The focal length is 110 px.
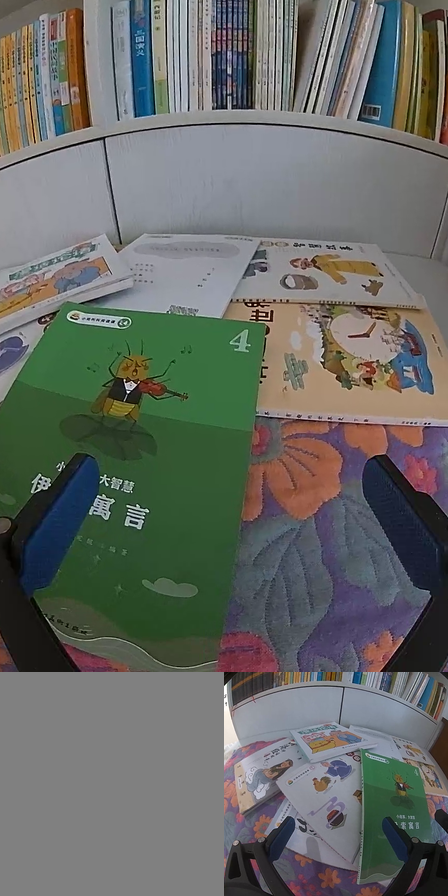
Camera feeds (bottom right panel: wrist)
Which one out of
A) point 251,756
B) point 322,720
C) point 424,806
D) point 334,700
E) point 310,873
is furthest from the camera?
point 322,720

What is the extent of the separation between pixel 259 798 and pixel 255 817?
1.35 inches

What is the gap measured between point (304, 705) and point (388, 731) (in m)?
0.34

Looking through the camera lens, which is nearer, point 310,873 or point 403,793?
point 310,873

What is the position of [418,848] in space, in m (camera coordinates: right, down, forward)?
(0.059, 0.046, 0.047)

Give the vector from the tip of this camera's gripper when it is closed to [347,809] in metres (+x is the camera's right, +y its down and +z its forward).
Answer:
(0.014, -0.004, 0.010)

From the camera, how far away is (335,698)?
272 millimetres

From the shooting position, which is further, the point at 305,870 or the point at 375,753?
the point at 375,753

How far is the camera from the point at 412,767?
207 mm

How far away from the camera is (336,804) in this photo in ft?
0.46

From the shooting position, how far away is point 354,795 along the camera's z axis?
152mm

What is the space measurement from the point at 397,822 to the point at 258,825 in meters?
0.22

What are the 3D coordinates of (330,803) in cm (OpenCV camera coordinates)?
(-0.7, 2.6, 14.1)

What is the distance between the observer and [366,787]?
15.3 cm

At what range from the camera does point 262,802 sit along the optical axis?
15.1 cm

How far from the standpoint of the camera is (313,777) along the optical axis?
0.16m

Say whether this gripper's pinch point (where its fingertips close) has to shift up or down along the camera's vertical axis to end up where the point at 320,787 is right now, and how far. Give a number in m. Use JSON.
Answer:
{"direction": "up", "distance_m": 0.033}

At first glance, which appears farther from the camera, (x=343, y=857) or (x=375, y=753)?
(x=375, y=753)

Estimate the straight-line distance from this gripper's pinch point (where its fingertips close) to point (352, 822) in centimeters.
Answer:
2.2

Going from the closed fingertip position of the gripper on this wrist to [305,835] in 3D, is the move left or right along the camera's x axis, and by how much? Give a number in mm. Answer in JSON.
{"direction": "left", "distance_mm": 43}

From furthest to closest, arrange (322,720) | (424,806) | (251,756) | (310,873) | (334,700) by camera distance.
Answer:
(322,720)
(334,700)
(251,756)
(424,806)
(310,873)

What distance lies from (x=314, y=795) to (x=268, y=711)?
388 mm

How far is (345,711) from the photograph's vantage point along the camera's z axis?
314 mm

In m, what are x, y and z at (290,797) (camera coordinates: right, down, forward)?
(-0.063, 0.018, 0.136)

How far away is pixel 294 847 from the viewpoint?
114mm

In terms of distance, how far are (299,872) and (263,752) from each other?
0.905 ft
